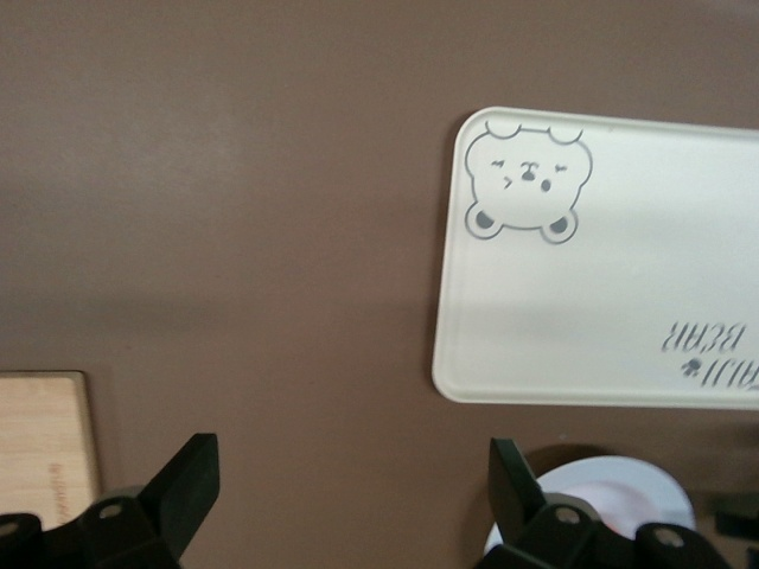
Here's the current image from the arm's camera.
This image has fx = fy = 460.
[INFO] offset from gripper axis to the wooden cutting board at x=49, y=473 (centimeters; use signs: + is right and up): -29.7, -12.8
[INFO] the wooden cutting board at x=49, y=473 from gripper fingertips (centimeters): 40.4
